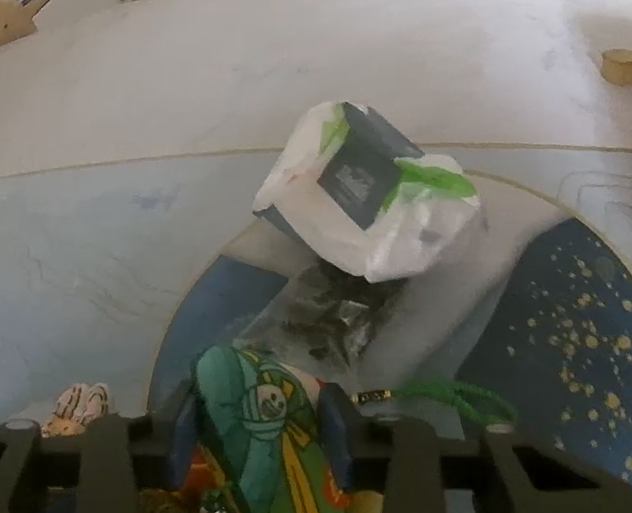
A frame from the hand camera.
For pixel (309, 222) versus pixel (106, 113), the deeper object is pixel (106, 113).
The camera depth at pixel (213, 426) is 125 millimetres.
In this image, the depth of pixel (304, 52) is roughly 394 millimetres.
From the viewpoint of this photo, pixel (212, 314) is 260 millimetres away.
Along the camera's viewing axis, pixel (240, 230) is 291 millimetres out.
